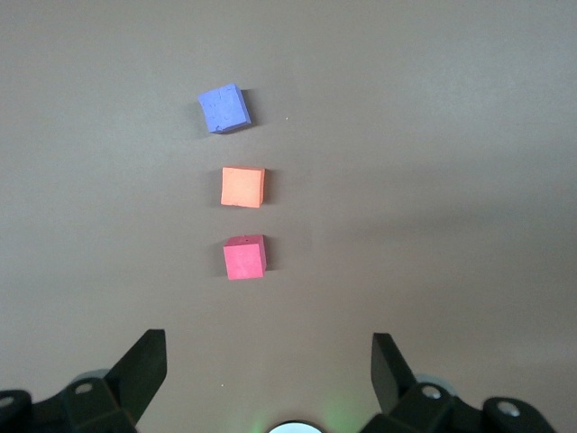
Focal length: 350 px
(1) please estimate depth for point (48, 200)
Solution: 0.628 m
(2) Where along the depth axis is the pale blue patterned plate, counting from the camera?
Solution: I don't see a pale blue patterned plate.
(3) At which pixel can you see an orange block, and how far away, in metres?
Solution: (242, 188), 0.559 m
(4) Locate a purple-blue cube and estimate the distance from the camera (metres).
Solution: (224, 108), 0.533 m
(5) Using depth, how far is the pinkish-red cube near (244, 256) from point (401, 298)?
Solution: 0.304 m
